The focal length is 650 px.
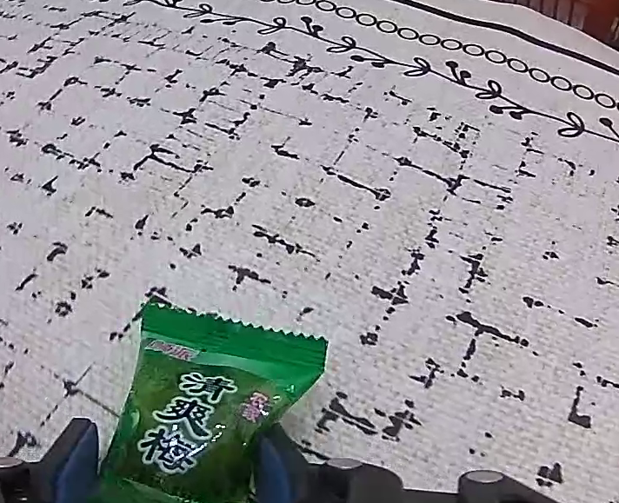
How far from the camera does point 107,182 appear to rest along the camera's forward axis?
9.18 inches

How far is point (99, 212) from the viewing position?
0.731 ft

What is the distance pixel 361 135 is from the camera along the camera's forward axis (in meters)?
0.254

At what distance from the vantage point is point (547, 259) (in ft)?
0.698

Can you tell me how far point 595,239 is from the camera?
0.220m

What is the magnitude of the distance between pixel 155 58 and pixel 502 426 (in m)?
0.220

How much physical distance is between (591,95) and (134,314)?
0.761 ft

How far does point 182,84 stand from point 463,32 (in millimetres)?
148

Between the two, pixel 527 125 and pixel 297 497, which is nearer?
pixel 297 497

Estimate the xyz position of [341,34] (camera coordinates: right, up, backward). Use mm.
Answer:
(19, 107, -311)

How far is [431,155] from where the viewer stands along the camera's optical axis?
0.249 metres

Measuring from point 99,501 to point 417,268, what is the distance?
125 mm

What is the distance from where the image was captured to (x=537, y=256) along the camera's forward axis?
213mm

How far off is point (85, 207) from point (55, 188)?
19mm

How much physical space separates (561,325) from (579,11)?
0.762ft

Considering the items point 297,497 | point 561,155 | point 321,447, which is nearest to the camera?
point 297,497

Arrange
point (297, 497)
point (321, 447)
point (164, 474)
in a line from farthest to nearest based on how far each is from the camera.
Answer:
1. point (321, 447)
2. point (164, 474)
3. point (297, 497)

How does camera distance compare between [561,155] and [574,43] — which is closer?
[561,155]

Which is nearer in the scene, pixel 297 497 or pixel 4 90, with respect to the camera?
pixel 297 497

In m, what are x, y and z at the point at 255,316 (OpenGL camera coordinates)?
(-0.016, -0.019, -0.193)

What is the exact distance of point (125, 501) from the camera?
0.398ft

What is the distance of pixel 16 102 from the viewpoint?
0.268 m

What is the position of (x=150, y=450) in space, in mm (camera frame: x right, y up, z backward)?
(-32, -41, -127)
